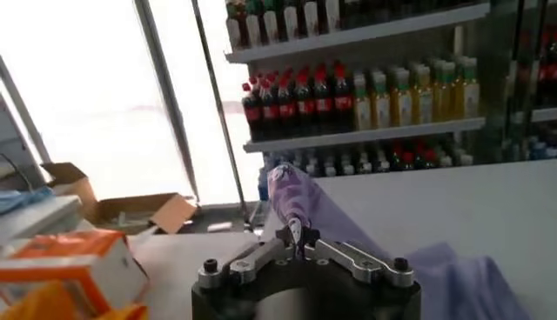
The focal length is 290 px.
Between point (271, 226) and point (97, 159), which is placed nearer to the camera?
point (271, 226)

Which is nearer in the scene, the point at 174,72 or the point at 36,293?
the point at 36,293

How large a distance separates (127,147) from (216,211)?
2.588 ft

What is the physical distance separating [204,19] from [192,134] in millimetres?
715

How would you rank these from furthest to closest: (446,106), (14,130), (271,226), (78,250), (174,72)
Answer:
(14,130)
(174,72)
(446,106)
(271,226)
(78,250)

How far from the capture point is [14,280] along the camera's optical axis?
0.32 meters

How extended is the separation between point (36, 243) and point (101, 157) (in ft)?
6.69

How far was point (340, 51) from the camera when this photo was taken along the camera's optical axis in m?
1.29

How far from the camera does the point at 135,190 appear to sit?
7.208ft

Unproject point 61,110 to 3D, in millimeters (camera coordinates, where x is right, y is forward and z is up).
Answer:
(-1544, 2021, 387)

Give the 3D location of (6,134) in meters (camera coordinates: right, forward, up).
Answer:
(-1.946, 2.037, 0.215)

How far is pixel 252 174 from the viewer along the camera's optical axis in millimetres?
1882

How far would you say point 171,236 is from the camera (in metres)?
0.51

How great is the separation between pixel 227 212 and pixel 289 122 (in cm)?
124.9

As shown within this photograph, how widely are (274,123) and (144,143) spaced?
1279 millimetres

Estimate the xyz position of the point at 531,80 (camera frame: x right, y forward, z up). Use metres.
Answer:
(0.724, 0.815, 0.241)

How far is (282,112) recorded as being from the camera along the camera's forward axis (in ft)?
3.63

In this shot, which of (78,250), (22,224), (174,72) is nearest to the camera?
(78,250)

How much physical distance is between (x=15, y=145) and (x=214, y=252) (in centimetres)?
244.5

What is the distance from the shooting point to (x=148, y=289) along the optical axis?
39.7 centimetres

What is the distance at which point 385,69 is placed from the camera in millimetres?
1105

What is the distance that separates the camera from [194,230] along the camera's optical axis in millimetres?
2051

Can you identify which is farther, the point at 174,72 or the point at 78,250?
the point at 174,72
